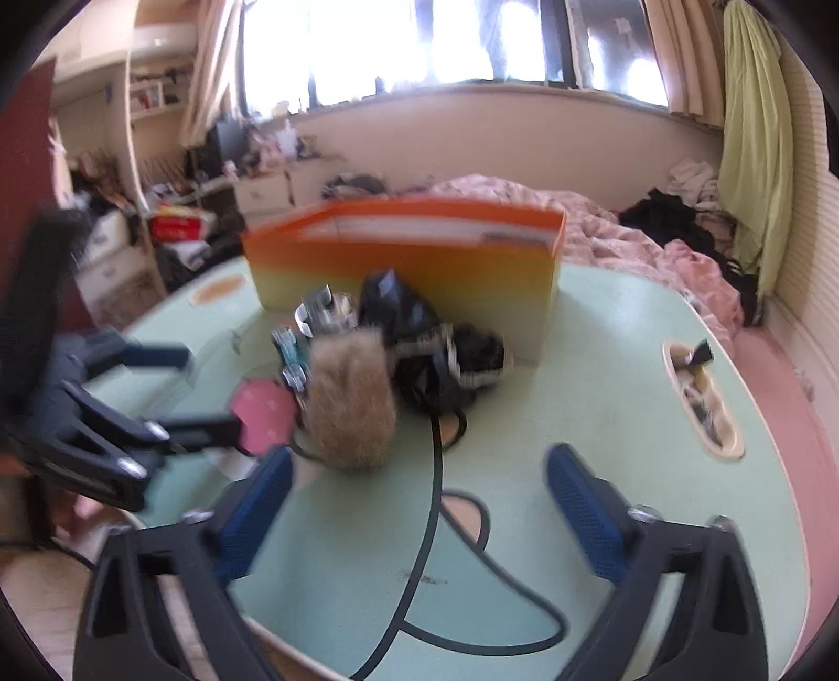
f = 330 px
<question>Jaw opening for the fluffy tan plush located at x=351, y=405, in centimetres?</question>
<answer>3.7</answer>
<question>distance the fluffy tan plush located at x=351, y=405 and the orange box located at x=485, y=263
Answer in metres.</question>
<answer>0.100</answer>
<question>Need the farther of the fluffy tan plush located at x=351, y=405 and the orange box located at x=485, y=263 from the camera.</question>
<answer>orange box</answer>
